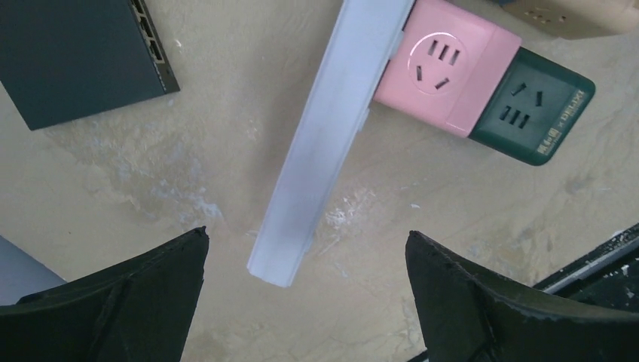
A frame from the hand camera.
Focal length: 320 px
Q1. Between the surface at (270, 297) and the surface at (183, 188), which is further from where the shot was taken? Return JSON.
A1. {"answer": "surface at (270, 297)"}

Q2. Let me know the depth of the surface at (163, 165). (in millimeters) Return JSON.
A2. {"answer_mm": 257}

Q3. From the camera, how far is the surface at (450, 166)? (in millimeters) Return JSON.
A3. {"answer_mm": 261}

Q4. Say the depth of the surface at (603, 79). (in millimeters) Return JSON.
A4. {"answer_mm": 237}

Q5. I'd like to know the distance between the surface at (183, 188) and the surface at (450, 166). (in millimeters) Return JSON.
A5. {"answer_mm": 218}

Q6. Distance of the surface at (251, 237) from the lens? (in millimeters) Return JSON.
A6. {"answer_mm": 281}

